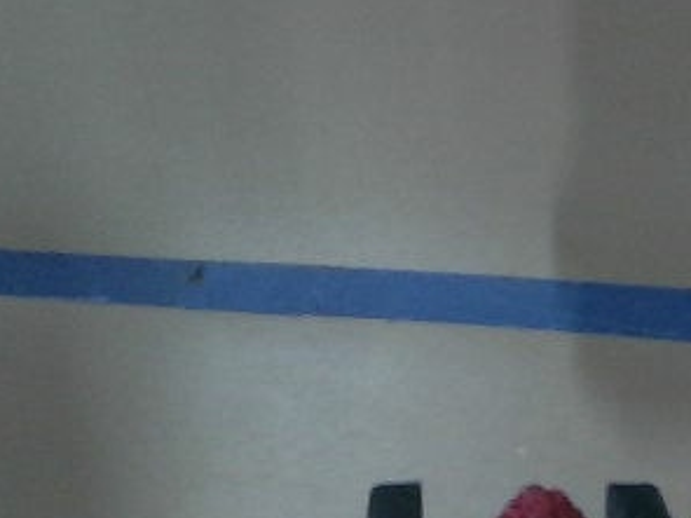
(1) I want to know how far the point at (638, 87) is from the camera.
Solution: 18.1cm
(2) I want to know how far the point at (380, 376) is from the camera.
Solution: 20.9cm
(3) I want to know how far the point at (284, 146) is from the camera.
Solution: 20.1cm
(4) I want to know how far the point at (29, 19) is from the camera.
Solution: 20.6cm
